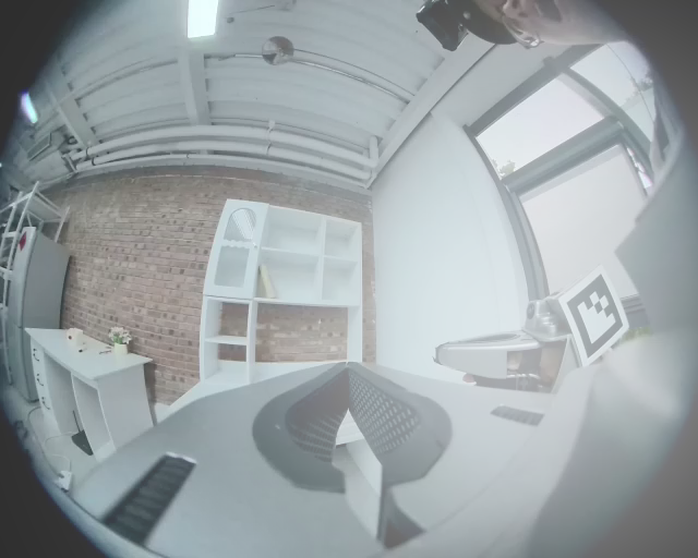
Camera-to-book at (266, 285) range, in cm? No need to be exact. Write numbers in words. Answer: ninety-six centimetres
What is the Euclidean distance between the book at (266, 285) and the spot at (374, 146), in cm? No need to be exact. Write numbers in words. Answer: one hundred sixty-one centimetres
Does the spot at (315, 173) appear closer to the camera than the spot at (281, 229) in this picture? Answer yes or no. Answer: no
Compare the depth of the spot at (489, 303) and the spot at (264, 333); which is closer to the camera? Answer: the spot at (489, 303)
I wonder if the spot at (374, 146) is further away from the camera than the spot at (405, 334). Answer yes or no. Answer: yes
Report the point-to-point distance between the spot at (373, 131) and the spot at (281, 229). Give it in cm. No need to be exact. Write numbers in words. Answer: one hundred thirty-four centimetres
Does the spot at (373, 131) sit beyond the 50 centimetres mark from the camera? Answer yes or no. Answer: yes
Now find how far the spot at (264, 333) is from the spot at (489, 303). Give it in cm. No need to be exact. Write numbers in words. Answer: one hundred forty-two centimetres
